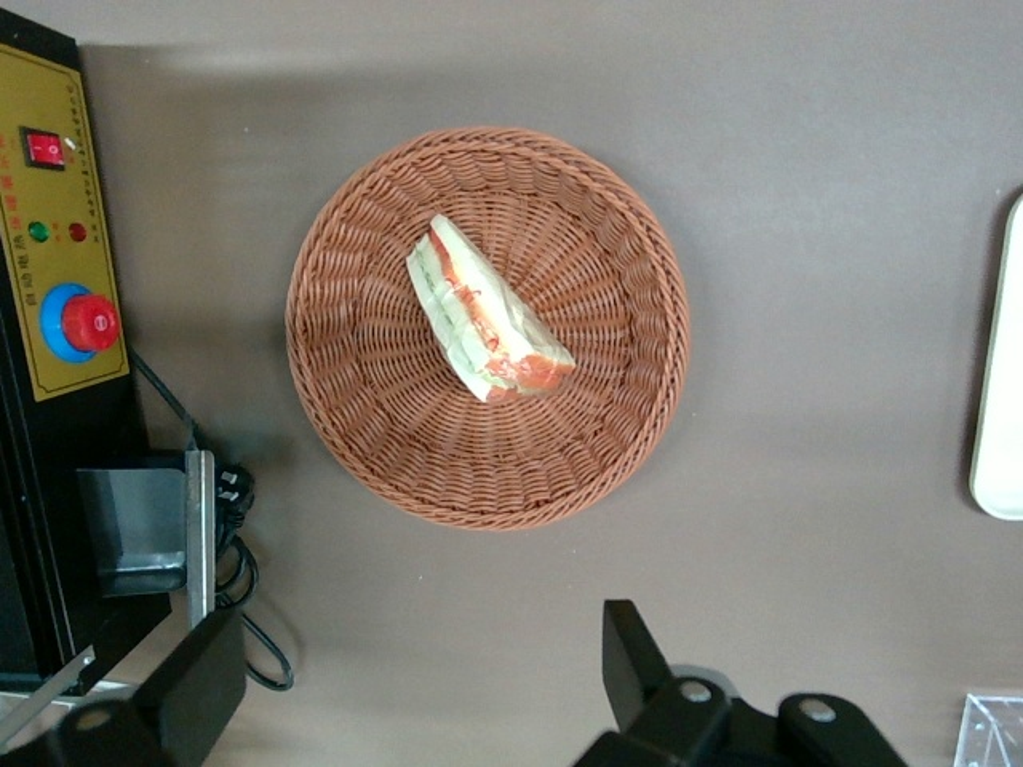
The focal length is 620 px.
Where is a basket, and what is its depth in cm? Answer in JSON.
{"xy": [368, 401], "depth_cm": 50.9}
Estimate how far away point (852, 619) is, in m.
0.545
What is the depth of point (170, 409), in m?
0.543
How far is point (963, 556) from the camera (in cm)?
52.3
